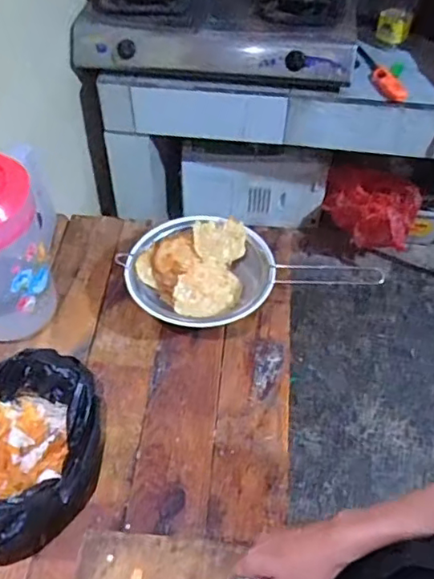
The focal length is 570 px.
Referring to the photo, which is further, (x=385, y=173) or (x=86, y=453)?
(x=385, y=173)

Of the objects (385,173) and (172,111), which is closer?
(172,111)

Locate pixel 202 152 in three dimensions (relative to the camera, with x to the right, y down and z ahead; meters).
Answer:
(-0.044, -0.414, 1.714)

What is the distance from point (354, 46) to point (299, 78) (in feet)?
0.59

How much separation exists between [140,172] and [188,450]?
1228 mm

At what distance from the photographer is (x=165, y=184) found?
1.80 meters

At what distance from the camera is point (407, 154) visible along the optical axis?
5.154ft

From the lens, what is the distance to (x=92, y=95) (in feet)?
5.13

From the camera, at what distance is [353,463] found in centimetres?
144.7

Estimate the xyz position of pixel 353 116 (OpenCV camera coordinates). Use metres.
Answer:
(0.364, -0.462, 1.516)

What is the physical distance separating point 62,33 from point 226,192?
2.290 feet

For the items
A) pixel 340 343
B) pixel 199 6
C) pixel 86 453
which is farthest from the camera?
pixel 340 343

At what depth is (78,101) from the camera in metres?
1.56

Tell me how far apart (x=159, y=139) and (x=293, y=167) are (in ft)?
1.44

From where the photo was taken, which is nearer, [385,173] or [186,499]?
[186,499]

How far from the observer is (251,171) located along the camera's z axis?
1.81 meters

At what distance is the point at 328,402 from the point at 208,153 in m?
0.81

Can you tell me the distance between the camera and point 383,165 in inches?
68.83

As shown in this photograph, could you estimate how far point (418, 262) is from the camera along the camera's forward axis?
76.02 inches

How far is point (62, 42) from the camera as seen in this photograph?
4.815 feet

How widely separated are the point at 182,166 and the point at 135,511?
4.251 ft

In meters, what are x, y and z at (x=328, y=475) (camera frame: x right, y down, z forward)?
(0.273, 0.454, 1.424)

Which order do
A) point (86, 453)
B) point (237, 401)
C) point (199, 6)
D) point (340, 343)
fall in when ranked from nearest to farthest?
point (86, 453)
point (237, 401)
point (199, 6)
point (340, 343)
